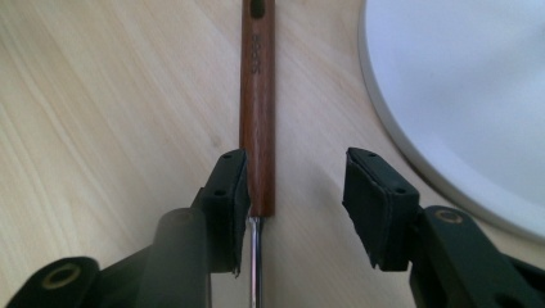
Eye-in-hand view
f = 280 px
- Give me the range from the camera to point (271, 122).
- 5.4 in.
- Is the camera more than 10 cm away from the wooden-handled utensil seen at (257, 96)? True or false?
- True.
